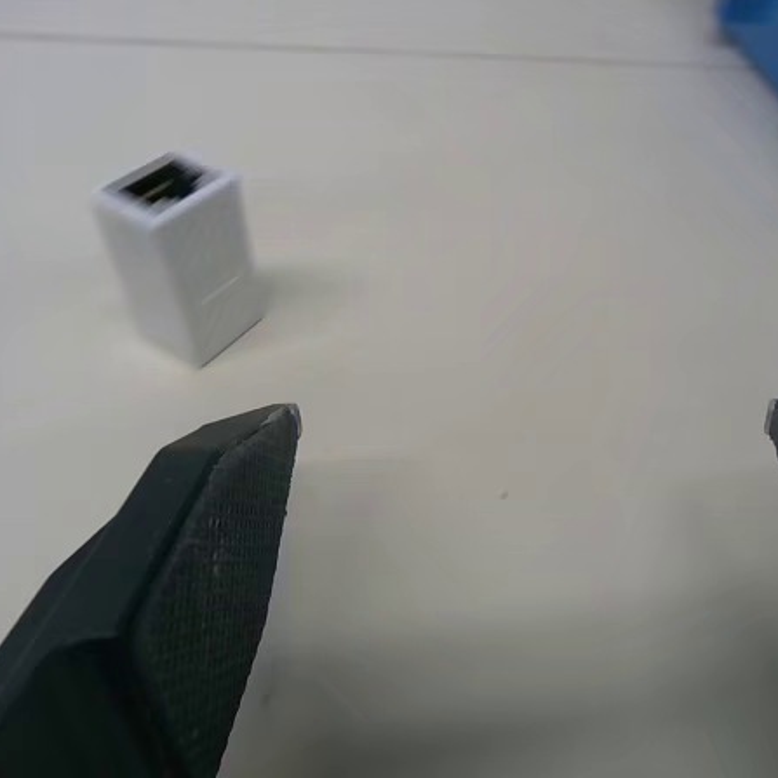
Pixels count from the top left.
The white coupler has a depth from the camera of 5 inches.
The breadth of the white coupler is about 1 inch.
